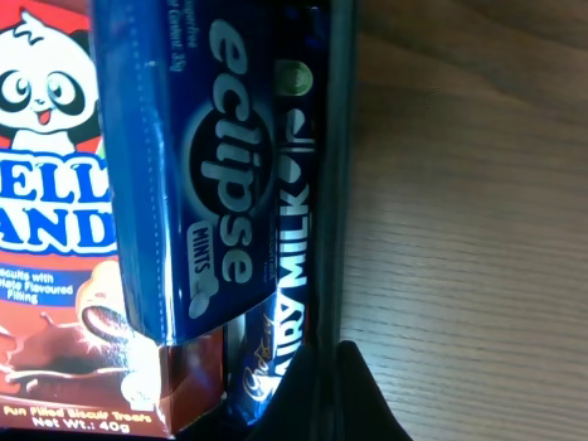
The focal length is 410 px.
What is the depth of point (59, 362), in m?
0.118
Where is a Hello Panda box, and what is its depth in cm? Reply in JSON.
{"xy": [77, 376], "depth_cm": 11.9}
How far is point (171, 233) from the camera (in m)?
0.088
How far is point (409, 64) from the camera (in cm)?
13.9
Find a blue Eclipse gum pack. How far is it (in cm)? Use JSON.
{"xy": [183, 49], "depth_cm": 8.1}
